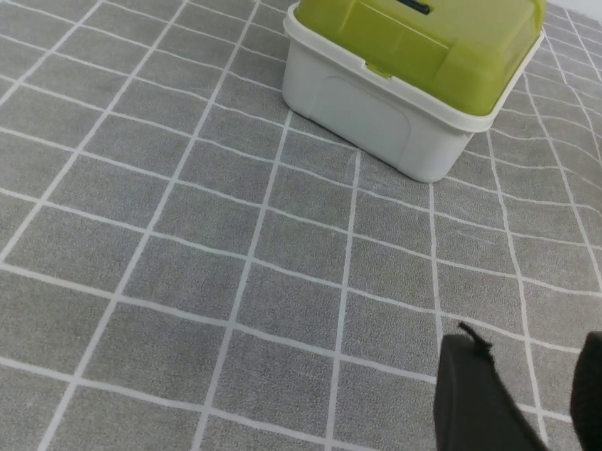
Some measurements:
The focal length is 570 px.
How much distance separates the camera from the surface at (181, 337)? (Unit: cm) 25.3 cm
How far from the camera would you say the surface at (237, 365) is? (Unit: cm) 25.1 cm
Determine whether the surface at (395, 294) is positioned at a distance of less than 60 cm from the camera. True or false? true
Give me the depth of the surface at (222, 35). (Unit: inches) 17.4 in
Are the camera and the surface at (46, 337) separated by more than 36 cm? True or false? false
